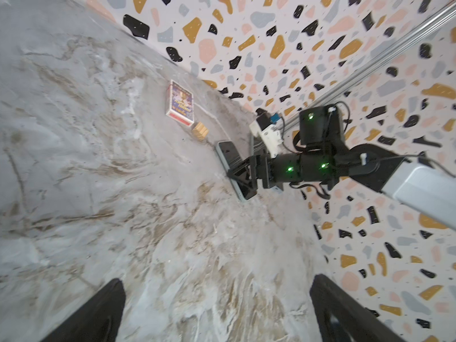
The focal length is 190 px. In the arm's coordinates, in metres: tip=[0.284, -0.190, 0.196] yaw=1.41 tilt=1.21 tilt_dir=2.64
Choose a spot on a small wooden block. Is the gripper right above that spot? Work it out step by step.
Small wooden block: pixel (201, 131)
Spot straight below the gripper: (99, 311)
Gap right in the picture: about 0.101 m
Gap up in the picture: about 0.320 m
Picture right, in the arm's axes = (cos(yaw), sin(yaw)) = (cos(1.41), sin(1.41)) = (0.160, 0.987)
Picture up, in the arm's axes = (-sin(yaw), cos(yaw)) = (-0.987, 0.160)
Move = gap right * picture right + gap up * picture up = 0.101 * (0.160, 0.987) + 0.320 * (-0.987, 0.160) = (-0.300, 0.151) m
New position = tip + move = (0.284, -0.190) + (-0.300, 0.151) = (-0.016, -0.039) m
Length of the move = sqrt((-0.300)^2 + 0.151^2) = 0.336 m
Lined up (within 0.02 m)? 0.336 >= 0.02, so no
